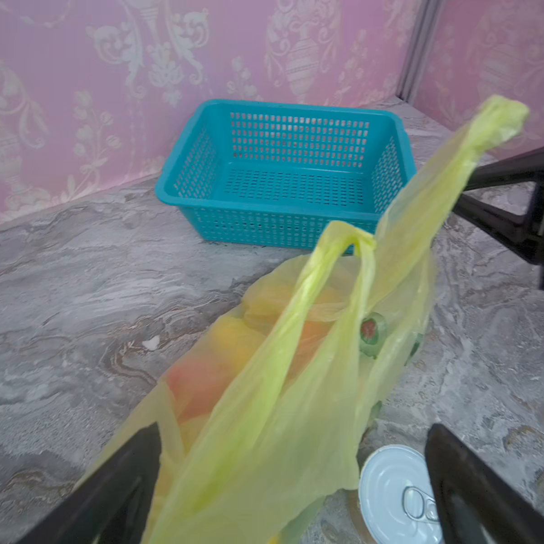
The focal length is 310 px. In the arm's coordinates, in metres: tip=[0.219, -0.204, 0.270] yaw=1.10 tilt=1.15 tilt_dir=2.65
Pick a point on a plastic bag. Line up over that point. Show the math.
Plastic bag: at (264, 401)
Spot straight below the gripper: (279, 504)
Offset right in the picture ≈ -0.010 m
Offset up in the picture ≈ 0.026 m
Picture right, in the arm's axes = (cos(yaw), sin(yaw)) = (cos(1.10), sin(1.10)) = (0.454, 0.891)
Picture up, in the arm's axes = (-sin(yaw), cos(yaw)) = (-0.891, 0.454)
Move = offset right × picture right + offset up × picture up = -0.010 × (0.454, 0.891) + 0.026 × (-0.891, 0.454) = (-0.028, 0.003) m
Target = tip + move = (0.219, -0.204) + (-0.028, 0.003) = (0.191, -0.201) m
Distance to move = √((-0.028)² + 0.003²) = 0.028 m
Lined up before moving (within 0.02 m)? 0.028 ≥ 0.02, so no
